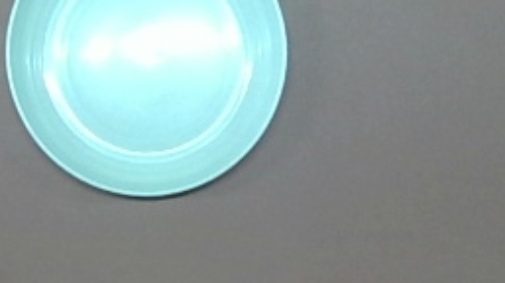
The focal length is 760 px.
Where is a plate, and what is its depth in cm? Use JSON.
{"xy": [146, 46], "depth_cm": 55.1}
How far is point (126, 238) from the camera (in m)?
0.572
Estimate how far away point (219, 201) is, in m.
0.566
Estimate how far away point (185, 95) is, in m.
0.553
